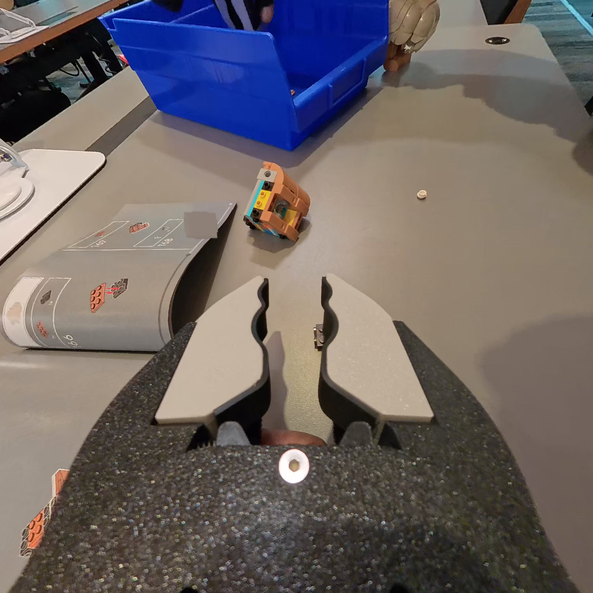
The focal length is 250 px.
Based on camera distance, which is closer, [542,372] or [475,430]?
[475,430]

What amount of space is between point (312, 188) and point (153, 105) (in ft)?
1.165

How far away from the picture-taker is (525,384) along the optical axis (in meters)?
0.147

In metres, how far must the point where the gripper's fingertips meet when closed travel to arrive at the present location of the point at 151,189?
0.249

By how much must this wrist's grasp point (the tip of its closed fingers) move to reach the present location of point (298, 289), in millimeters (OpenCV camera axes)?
(2, 4, 53)

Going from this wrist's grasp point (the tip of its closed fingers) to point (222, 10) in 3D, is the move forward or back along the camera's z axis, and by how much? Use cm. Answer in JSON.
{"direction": "forward", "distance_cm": 20.7}

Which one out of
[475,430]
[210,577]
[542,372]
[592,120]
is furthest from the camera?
[592,120]

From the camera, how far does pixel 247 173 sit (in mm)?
286

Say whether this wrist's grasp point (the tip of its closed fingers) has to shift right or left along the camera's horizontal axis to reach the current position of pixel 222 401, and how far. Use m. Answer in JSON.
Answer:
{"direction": "left", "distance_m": 0.019}

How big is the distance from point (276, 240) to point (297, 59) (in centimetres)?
36.0

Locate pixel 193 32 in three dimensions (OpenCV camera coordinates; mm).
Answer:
(-99, -255, 240)

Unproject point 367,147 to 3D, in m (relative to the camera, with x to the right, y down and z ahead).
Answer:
(0.083, -0.172, 0.288)

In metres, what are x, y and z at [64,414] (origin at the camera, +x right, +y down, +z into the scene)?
(-0.141, 0.071, 0.151)

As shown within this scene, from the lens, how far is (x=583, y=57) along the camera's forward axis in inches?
80.96

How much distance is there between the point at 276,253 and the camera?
219mm

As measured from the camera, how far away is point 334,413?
74 millimetres

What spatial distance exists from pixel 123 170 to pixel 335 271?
309mm

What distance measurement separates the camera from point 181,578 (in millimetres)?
37

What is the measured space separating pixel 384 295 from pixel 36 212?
38.1 centimetres

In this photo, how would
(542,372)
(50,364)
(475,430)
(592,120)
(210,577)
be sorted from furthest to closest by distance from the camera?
(592,120), (50,364), (542,372), (475,430), (210,577)

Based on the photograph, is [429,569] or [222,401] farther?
[222,401]

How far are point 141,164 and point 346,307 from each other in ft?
1.158

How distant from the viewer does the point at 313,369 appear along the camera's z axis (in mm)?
164

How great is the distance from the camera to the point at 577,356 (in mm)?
152

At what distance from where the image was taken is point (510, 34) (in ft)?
1.351

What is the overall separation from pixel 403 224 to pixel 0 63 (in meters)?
1.872

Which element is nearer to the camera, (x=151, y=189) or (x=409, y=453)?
(x=409, y=453)
